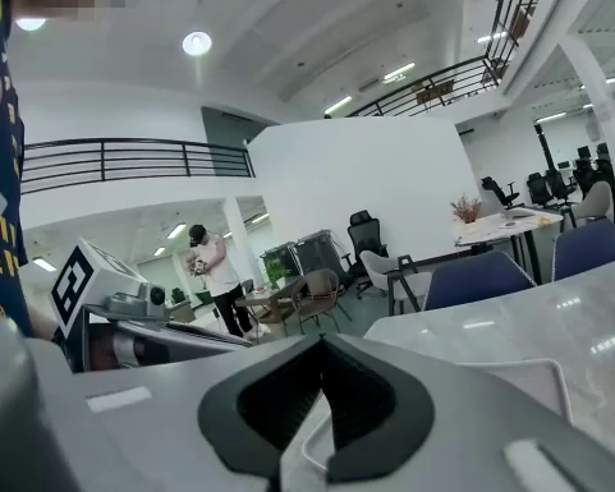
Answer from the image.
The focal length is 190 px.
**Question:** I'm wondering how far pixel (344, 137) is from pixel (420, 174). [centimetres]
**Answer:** 142

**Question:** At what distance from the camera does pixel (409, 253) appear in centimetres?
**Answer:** 276

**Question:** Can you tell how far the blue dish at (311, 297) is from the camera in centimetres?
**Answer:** not in this picture

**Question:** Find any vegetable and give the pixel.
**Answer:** no vegetable visible

